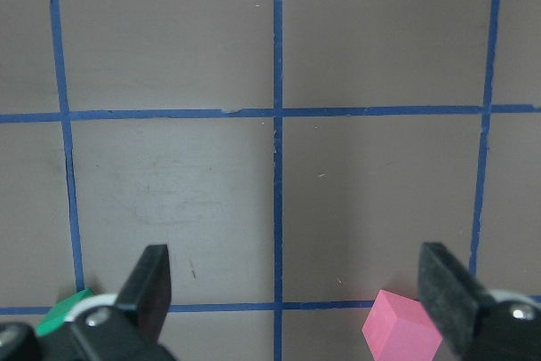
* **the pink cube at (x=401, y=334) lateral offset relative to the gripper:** 13.2 cm to the right
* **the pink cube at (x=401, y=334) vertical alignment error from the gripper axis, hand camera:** 21.6 cm down
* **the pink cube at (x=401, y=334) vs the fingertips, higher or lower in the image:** lower
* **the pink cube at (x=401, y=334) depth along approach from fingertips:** 25.4 cm
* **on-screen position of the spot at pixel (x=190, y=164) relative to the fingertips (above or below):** above
